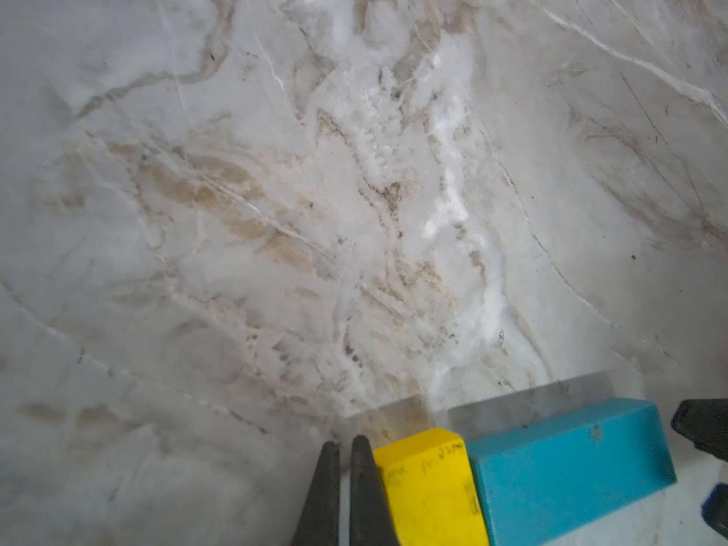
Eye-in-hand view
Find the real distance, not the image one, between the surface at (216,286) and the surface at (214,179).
~35 millimeters

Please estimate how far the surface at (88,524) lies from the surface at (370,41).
About 188 millimeters apart.

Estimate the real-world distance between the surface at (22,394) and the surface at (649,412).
Roughly 214 millimeters in a straight line.

